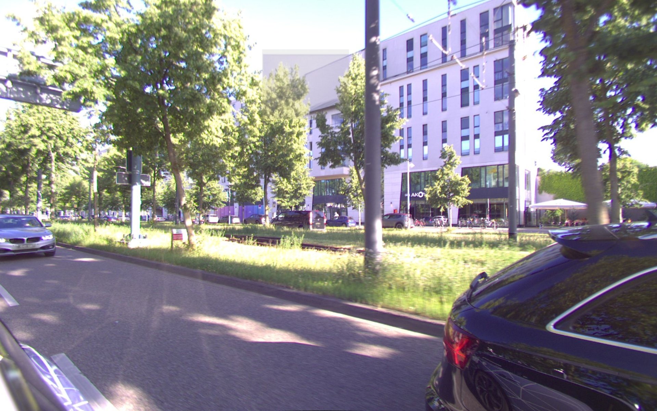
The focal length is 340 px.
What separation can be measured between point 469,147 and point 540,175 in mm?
13916

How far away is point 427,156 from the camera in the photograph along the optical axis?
43.7 meters

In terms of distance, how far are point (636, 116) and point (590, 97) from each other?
1102 centimetres

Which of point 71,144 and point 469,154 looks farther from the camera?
point 469,154

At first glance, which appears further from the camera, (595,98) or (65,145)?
(65,145)

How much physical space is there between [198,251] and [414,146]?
128 ft

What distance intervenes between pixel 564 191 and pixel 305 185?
1304 inches

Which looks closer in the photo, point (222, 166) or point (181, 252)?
point (181, 252)

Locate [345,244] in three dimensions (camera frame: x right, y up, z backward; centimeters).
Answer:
(98, -176, -1538)

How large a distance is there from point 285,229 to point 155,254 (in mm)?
14786

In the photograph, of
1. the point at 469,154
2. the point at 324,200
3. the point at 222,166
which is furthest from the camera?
the point at 324,200

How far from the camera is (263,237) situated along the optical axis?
21215 millimetres

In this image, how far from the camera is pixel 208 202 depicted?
2108 inches

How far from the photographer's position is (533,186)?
146 feet

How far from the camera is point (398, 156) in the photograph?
18081 millimetres

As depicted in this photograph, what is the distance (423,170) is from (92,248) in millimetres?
38089

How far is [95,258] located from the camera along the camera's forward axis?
1180 cm

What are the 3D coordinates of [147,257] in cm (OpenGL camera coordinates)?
(-518, -152, -1008)

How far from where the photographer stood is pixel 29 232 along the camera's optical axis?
1242 cm

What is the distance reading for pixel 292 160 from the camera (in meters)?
23.9

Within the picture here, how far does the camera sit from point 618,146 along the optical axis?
12340mm

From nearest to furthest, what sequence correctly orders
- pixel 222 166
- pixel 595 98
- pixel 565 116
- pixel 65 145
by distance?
pixel 595 98
pixel 565 116
pixel 65 145
pixel 222 166

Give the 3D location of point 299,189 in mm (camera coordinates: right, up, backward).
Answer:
(-2876, 1729, -40853)
